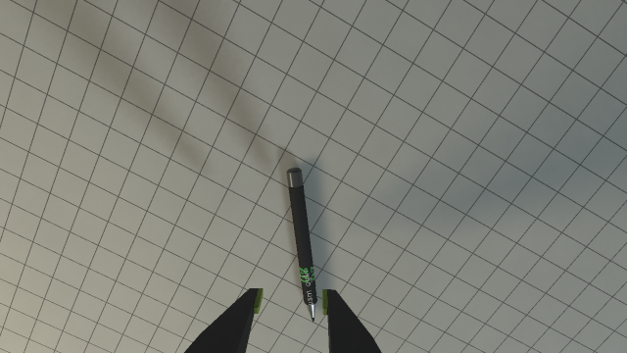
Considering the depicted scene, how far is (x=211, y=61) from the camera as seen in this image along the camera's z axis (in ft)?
0.562

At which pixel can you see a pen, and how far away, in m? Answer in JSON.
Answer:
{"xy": [302, 238], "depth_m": 0.187}

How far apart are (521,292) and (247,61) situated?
21.0 cm

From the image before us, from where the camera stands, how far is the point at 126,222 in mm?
197

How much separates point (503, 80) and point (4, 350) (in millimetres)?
354

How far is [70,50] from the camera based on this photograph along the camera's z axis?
17.2 centimetres

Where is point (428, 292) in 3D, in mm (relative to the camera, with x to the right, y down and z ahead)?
(71, 71, 204)

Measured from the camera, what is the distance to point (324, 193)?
0.189 meters

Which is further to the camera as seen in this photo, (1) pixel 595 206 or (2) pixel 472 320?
(2) pixel 472 320

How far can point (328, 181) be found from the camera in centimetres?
18.7

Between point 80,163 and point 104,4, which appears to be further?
point 80,163

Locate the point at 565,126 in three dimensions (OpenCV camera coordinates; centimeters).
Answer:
(13.3, -2.7, 17.5)

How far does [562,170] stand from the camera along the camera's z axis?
18.1cm

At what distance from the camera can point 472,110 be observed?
0.174 m

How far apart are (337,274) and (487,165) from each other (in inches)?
4.18

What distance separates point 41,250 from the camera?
0.204 m

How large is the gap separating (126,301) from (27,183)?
91mm

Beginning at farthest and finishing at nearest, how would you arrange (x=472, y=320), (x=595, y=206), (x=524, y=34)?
(x=472, y=320), (x=595, y=206), (x=524, y=34)
